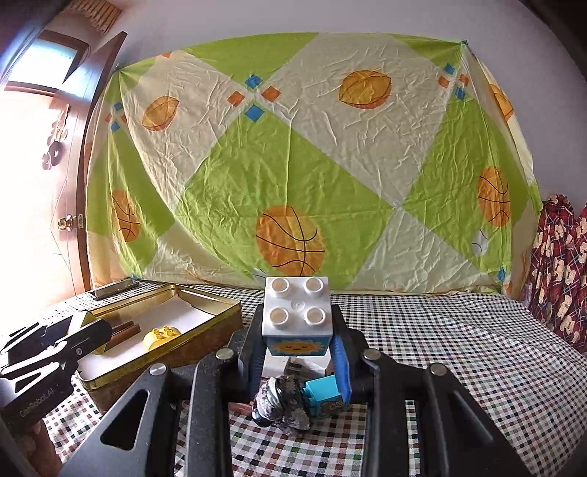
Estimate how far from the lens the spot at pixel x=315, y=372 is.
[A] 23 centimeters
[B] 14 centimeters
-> A
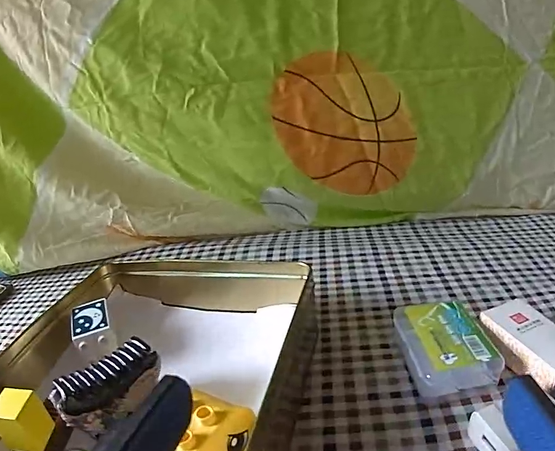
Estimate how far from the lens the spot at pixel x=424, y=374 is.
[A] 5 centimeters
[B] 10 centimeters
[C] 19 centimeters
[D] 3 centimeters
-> C
